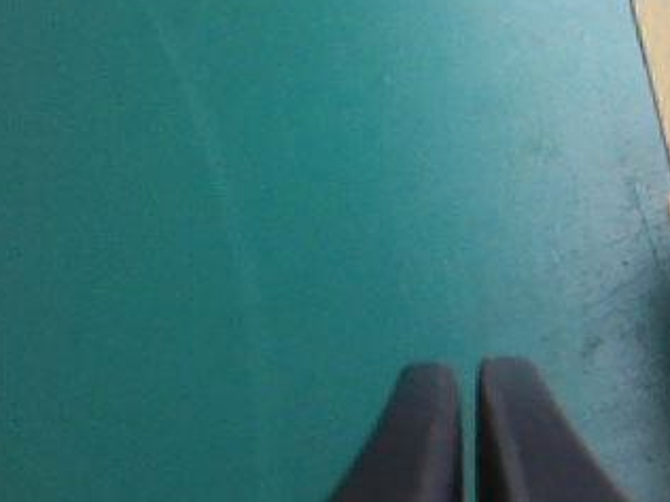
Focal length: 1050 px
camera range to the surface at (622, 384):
35.9 cm.
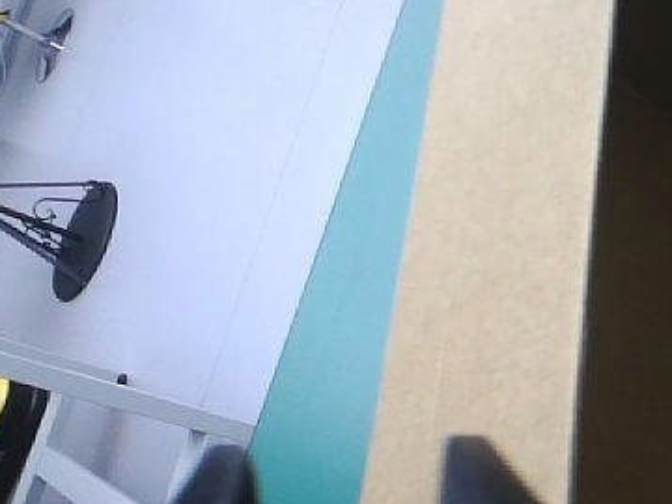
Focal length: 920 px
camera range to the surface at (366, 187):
60.6 cm.
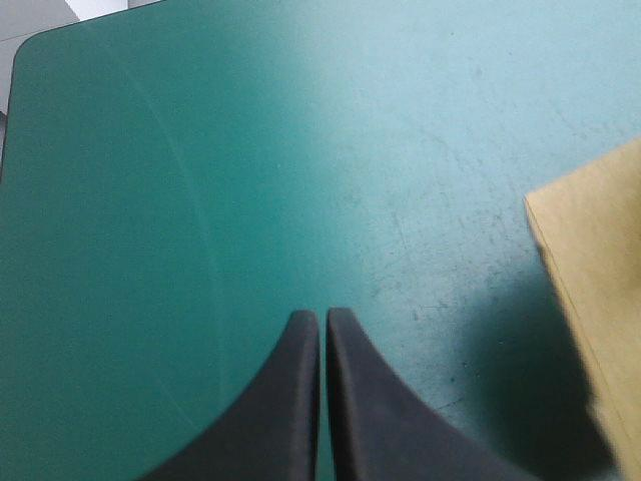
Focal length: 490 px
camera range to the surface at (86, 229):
43.2 cm.
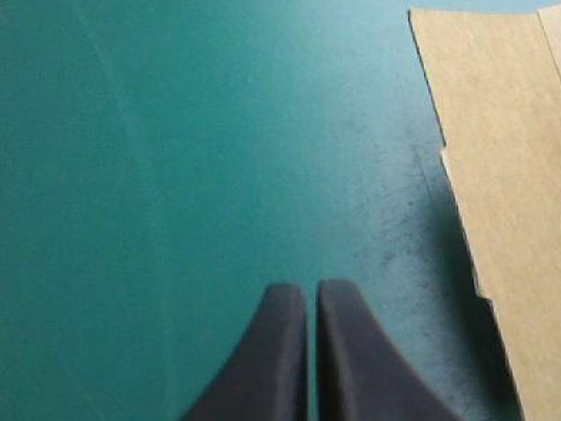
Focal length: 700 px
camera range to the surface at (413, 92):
39.9 cm.
